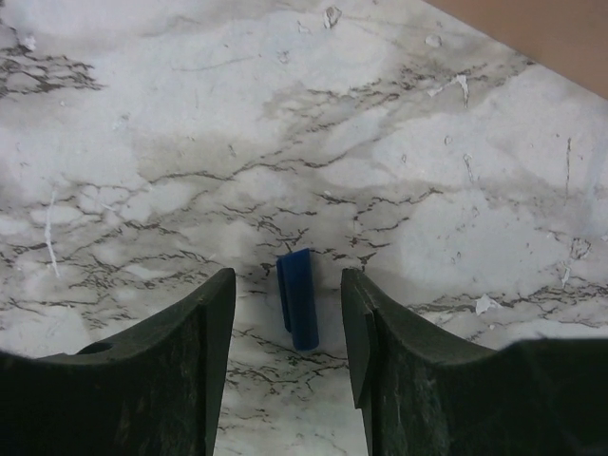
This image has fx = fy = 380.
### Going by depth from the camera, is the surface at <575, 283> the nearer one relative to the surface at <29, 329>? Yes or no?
yes

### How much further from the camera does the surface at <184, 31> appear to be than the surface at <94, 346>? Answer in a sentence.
How much farther the surface at <184, 31> is than the surface at <94, 346> from the camera: 8.0 centimeters.

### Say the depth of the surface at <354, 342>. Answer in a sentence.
Along the camera's viewing axis, the surface at <354, 342> is 11.5 centimeters out.

